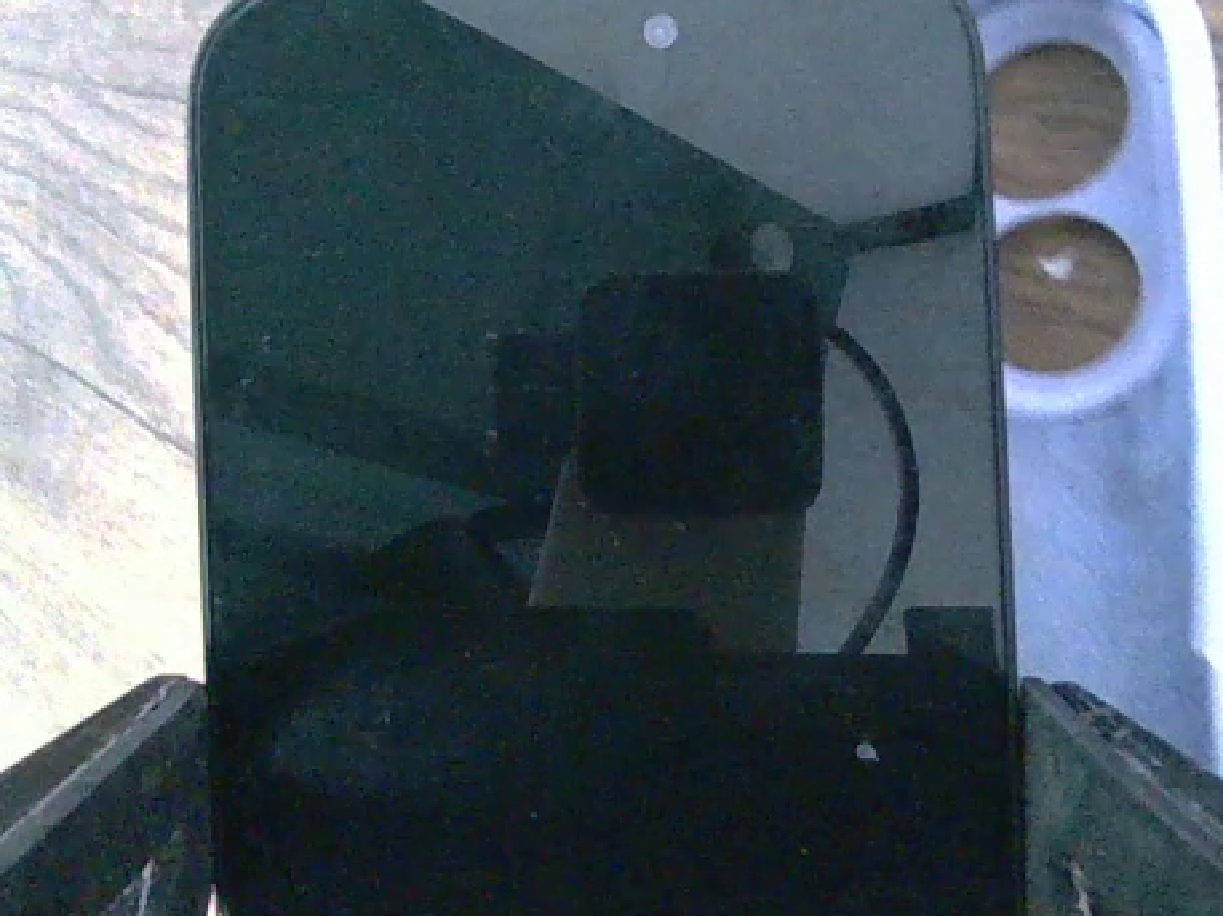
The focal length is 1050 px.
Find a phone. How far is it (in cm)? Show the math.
Pixel: (607, 498)
Edges: (200, 504), (1003, 469)
Size in the image = sqrt((1003 - 200)^2 + (504 - 469)^2) = 804 px
Actual size: about 7.1 cm
Distance from the camera = focal length * actual size / size in the image = 1050 * 7.1 / 804 = 9.3 cm
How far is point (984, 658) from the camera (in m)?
0.089
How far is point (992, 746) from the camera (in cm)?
8.9
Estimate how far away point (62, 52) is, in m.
0.215
